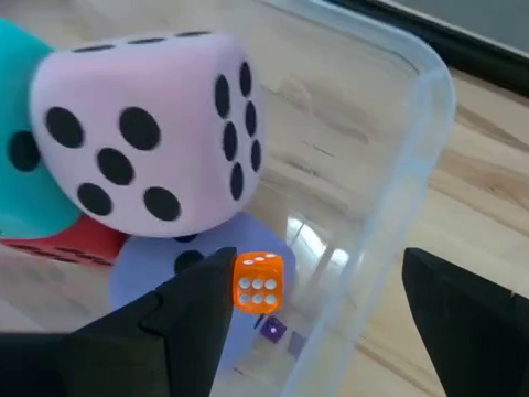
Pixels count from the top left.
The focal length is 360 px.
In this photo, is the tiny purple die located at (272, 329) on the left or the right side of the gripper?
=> left
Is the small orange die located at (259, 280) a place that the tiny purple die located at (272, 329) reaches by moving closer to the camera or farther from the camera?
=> closer
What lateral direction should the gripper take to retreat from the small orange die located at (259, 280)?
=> right
